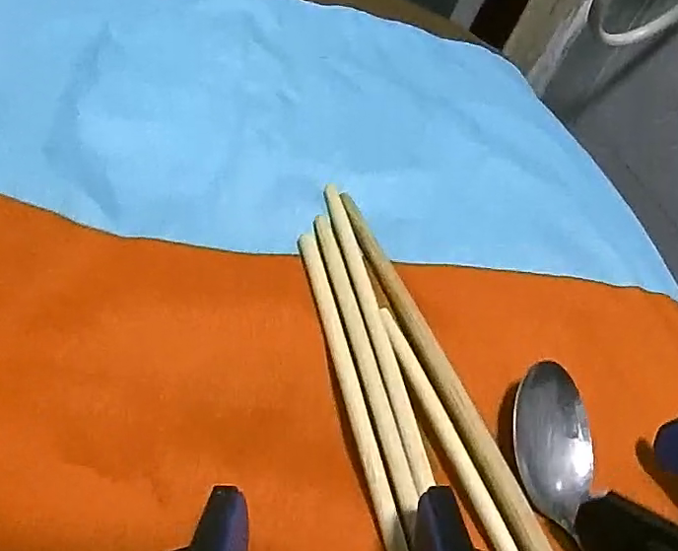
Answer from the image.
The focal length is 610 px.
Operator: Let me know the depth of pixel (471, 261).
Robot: 0.203 m.
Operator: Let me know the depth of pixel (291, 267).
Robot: 0.173 m.
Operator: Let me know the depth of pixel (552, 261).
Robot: 0.222 m.
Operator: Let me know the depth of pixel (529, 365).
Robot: 0.182 m.
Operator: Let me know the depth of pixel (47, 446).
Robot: 0.111 m.
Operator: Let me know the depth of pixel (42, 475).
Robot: 0.107 m.
